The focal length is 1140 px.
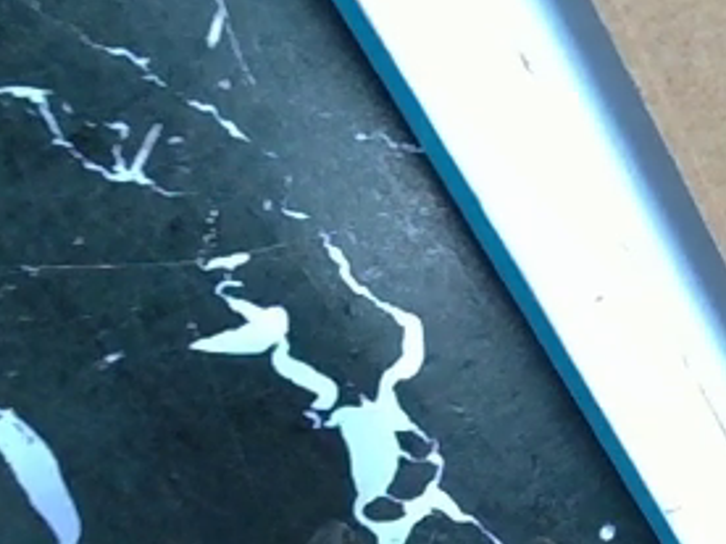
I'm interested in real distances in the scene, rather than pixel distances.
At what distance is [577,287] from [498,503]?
0.04 m

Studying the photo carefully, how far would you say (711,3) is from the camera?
0.522ft

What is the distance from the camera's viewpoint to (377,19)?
0.15 meters

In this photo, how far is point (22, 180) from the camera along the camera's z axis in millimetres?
152

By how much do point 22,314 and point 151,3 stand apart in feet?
0.14

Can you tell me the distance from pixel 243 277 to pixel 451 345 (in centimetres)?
3.3

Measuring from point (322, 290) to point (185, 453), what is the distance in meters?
0.03

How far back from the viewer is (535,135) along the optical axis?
162 millimetres

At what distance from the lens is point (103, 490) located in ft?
0.54

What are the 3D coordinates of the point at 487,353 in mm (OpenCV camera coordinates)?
(19, 12, 172)

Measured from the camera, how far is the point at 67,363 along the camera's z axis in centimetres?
15.9

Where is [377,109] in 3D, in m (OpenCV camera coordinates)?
(0.002, -0.022, 0.159)

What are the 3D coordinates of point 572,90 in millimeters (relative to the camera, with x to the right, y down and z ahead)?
(29, -25, 161)

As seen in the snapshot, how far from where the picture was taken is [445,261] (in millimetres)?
166

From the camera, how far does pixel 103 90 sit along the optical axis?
151 mm

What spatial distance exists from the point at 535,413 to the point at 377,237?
3.8cm

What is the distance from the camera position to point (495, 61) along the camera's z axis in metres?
0.16

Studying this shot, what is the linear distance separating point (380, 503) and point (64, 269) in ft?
0.19
